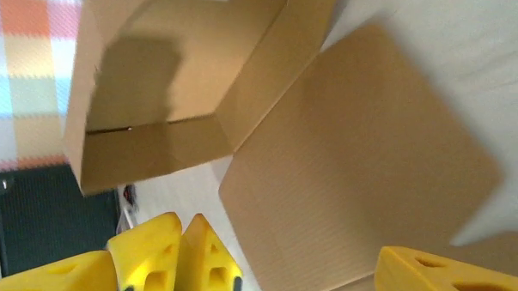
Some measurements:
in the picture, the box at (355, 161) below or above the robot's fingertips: above
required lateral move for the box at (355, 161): right
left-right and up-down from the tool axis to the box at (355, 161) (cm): right: 7.9; down: 4.5
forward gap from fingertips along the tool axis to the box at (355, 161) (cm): 13.8
